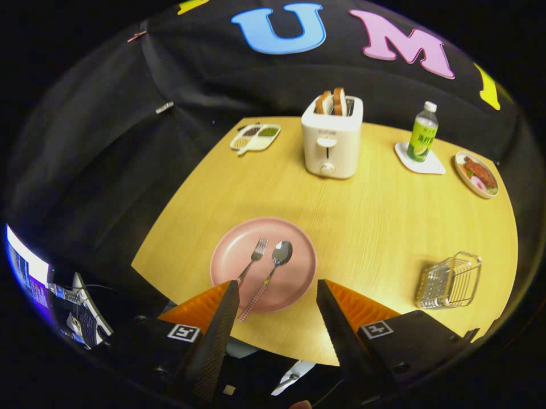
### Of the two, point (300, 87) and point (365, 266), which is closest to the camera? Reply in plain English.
Closer: point (365, 266)

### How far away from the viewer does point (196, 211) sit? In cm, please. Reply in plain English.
It's roughly 48.0 centimetres from the lens.

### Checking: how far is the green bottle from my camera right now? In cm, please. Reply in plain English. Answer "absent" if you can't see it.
That's 31.0 centimetres.

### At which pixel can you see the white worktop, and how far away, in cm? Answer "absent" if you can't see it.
absent

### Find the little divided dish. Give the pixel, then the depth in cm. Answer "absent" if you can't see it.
(255, 137), 62.8 centimetres

